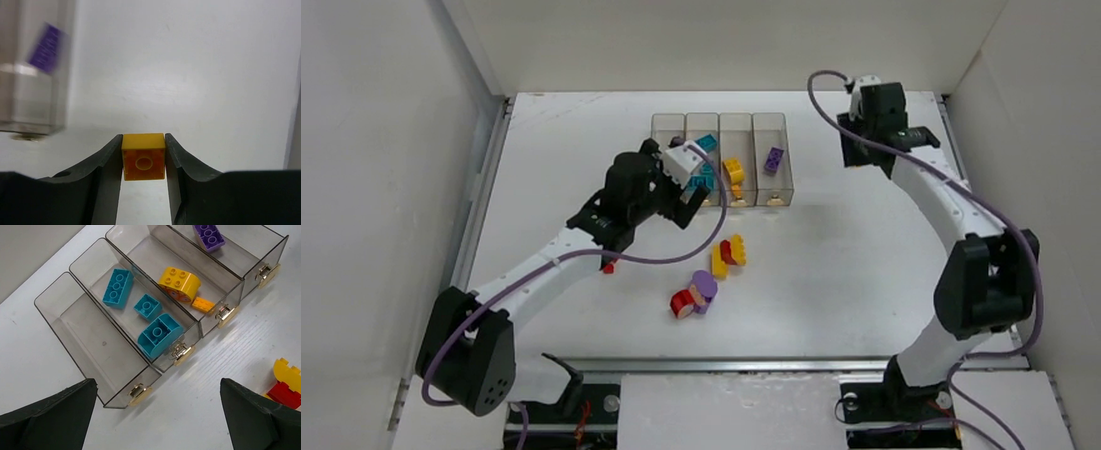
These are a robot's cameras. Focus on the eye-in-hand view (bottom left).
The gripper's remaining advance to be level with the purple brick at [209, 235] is 0.300 metres.
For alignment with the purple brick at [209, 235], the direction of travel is right.
